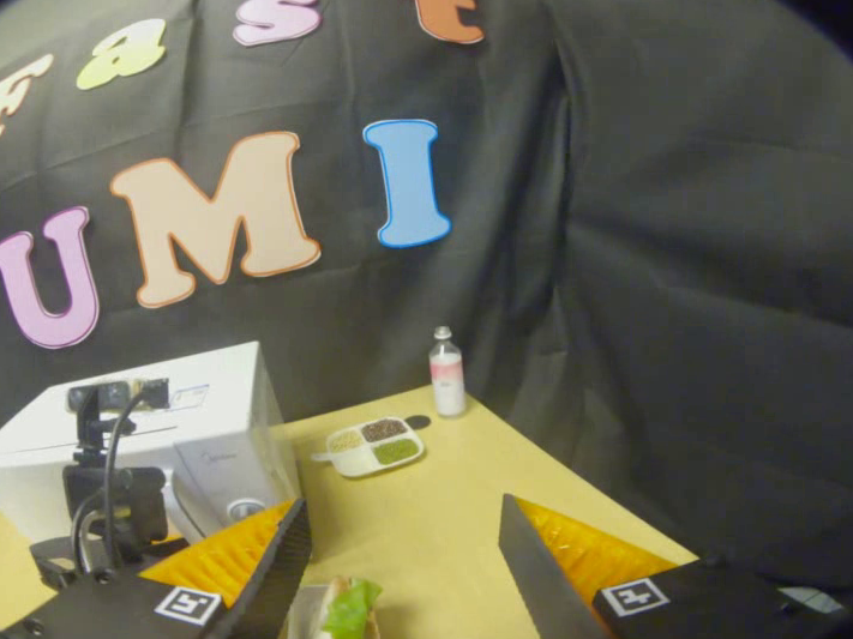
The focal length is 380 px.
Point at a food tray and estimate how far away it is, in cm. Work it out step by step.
Location: (370, 447)
Endpoints: (323, 461), (415, 434)
Span in the image = √((415 − 323)² + (461 − 434)²) = 96 px
True span ≈ 16.6 cm
Distance = focal length × true span / span in the image = 380 × 16.6 / 96 = 65.7 cm
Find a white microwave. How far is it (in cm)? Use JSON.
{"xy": [210, 439], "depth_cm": 30.6}
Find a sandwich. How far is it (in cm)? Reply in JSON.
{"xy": [354, 633], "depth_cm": 20.8}
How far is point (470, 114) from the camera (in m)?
0.66
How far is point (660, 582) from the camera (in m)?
0.06
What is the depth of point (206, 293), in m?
0.63
